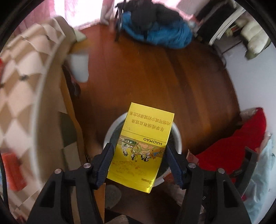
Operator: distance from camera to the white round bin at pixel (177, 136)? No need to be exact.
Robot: 327 mm.
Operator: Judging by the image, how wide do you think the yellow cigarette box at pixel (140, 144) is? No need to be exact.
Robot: 53 mm.
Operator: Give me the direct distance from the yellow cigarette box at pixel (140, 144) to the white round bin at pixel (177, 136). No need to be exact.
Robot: 251 mm.
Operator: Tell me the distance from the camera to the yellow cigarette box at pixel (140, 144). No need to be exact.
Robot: 112 mm.
